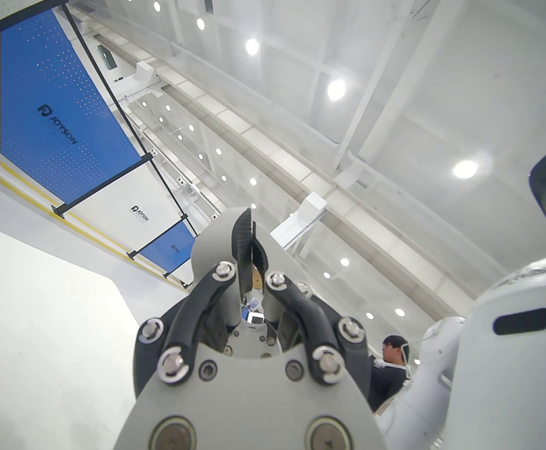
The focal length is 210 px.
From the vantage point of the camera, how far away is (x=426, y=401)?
35.1 cm

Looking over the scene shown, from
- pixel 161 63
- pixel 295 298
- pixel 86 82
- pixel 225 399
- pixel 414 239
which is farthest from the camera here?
pixel 161 63

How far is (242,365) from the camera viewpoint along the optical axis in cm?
7.0

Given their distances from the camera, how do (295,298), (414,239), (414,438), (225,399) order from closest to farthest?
(225,399) → (295,298) → (414,438) → (414,239)

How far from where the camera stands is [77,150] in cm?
161.2

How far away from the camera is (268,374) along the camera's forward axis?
0.220 ft

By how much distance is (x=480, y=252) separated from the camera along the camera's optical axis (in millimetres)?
3893

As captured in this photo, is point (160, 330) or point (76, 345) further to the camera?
point (76, 345)

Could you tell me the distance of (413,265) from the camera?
4.684 m

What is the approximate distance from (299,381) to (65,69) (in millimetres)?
2077

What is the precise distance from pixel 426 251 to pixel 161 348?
6234 millimetres

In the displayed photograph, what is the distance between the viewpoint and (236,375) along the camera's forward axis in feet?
0.219

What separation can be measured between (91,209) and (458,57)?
16.794 ft

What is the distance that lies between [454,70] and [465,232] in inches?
122.26

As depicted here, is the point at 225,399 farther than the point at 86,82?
No

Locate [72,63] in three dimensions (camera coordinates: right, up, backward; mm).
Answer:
(-1254, 1110, -1229)

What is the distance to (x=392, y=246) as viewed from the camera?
484.6 centimetres

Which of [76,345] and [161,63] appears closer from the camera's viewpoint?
[76,345]

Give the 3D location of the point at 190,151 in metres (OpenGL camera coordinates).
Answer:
(-2.716, 3.071, -8.121)

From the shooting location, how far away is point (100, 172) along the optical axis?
185.3 cm

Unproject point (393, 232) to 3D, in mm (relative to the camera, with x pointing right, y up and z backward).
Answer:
(3360, -123, -4959)

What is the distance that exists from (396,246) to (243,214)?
581.3cm

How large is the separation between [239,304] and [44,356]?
1.227ft
